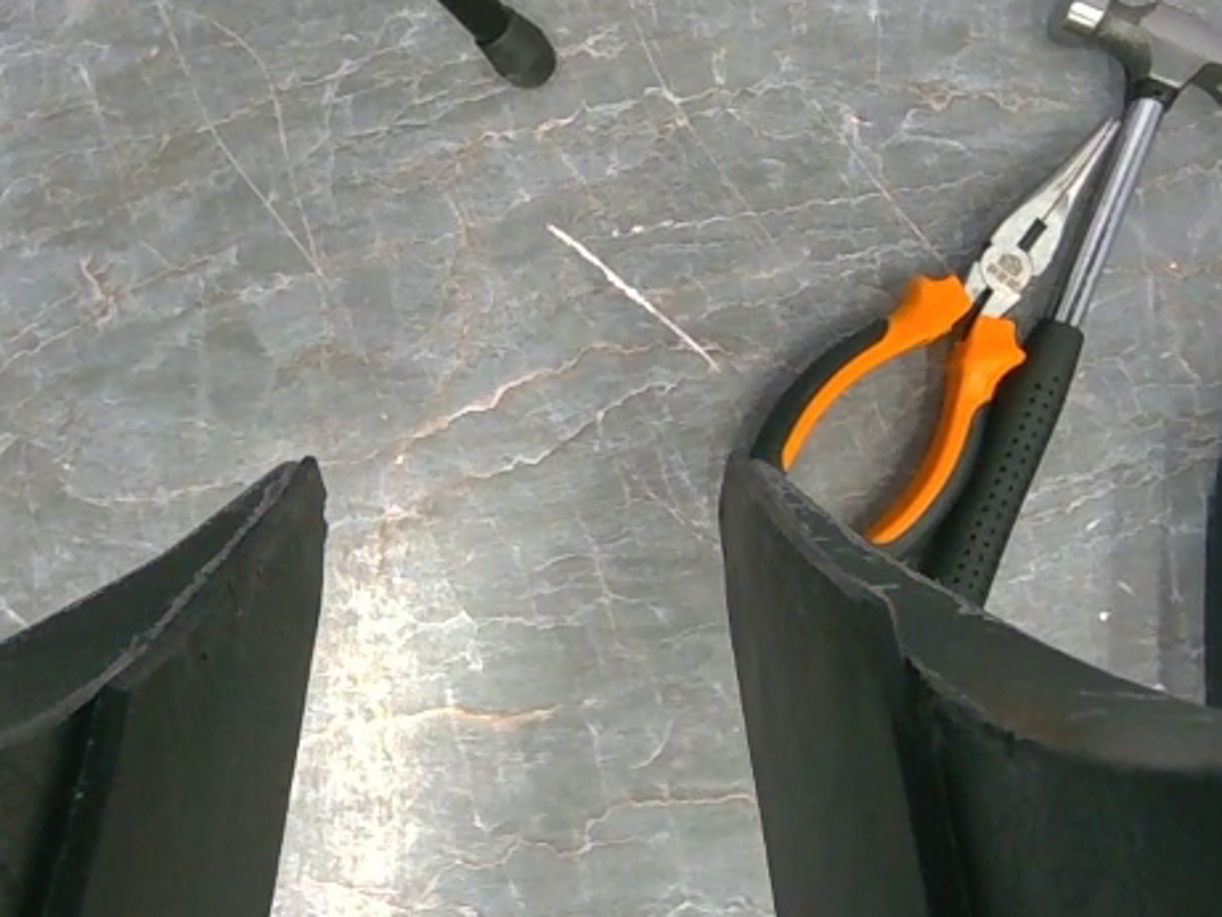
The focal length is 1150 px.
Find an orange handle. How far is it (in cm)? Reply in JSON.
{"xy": [937, 303], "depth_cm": 34.1}
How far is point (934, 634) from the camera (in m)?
0.089
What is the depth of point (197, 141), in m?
0.372
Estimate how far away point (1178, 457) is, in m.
0.351
